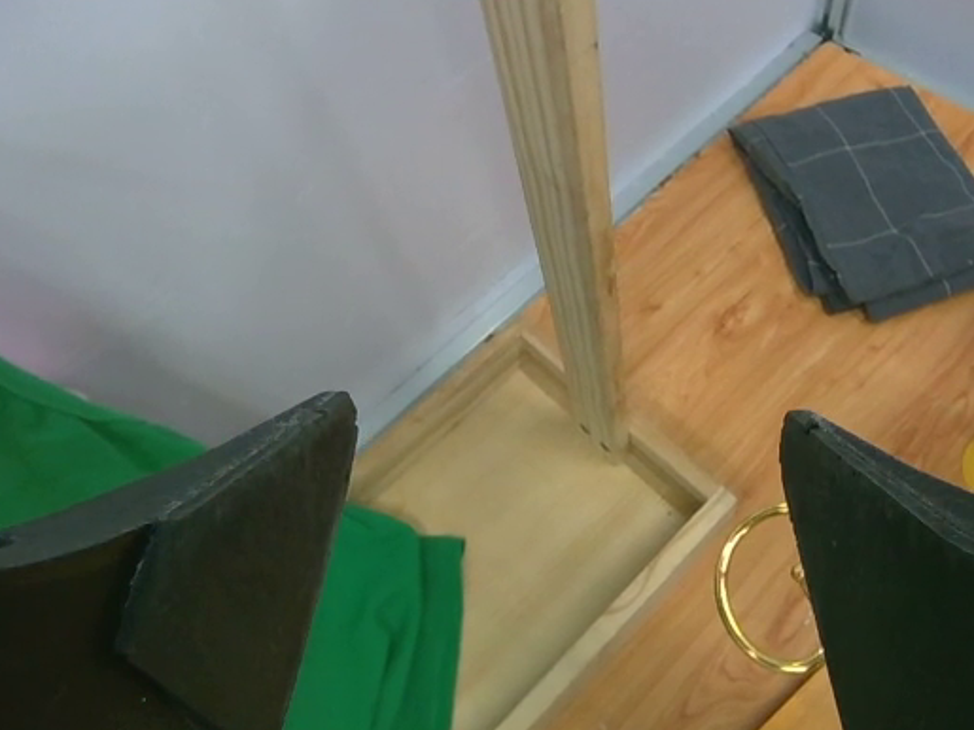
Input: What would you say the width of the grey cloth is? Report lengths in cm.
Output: about 19.9 centimetres
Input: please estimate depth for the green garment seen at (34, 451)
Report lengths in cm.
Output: about 31.3 centimetres
